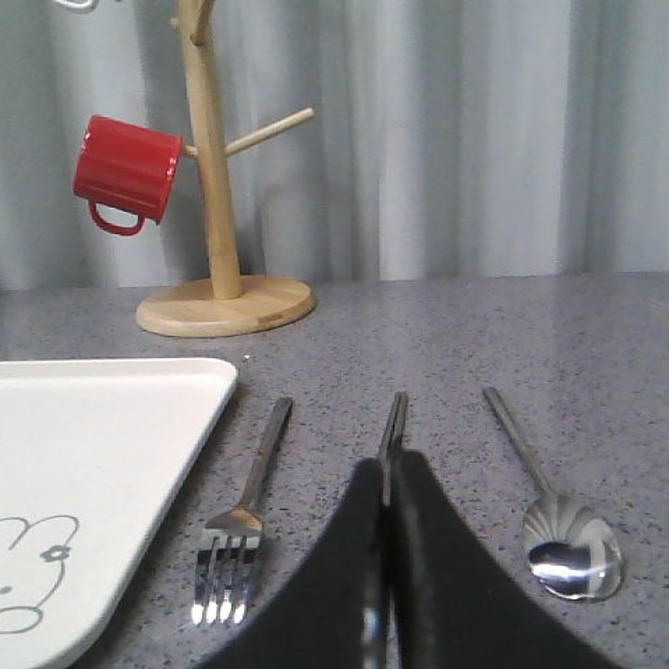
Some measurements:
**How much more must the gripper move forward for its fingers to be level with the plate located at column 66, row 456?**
21.2cm along the approach axis.

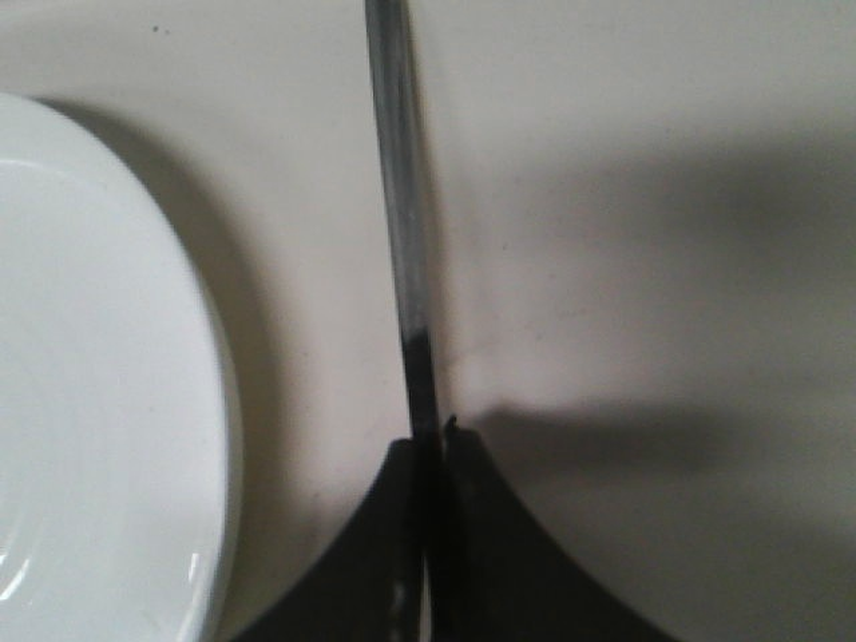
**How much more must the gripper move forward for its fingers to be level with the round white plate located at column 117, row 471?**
2.6cm along the approach axis.

